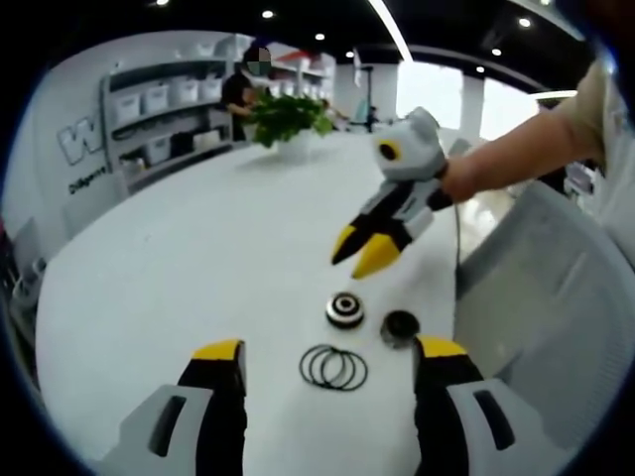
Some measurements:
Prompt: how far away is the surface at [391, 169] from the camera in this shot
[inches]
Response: The surface at [391, 169] sits about 9.0 inches away.

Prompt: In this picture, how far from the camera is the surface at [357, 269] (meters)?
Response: About 0.196 meters.

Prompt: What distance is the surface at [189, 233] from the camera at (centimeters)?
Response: It's roughly 37.5 centimeters from the lens.

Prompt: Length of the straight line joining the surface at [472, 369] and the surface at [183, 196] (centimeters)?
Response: Looks like 74.6 centimeters.

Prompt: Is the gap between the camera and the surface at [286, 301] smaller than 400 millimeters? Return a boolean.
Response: true

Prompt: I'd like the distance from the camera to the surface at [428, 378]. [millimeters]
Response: Roughly 68 millimeters.

